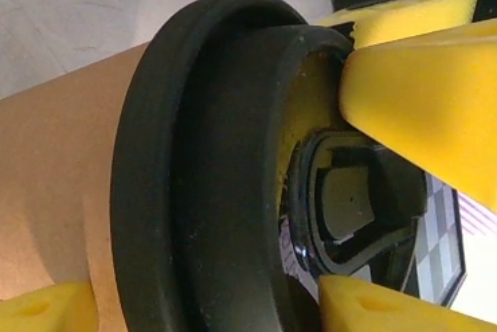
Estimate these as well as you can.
Input: With the gripper heading straight on, would it miss the cup by more than 20 millimetres? Answer yes or no.
Output: yes
Input: After the gripper moves 39 millimetres in its pointing direction, are the fingertips beyond the point level with the cup? Answer yes or no.
Output: yes
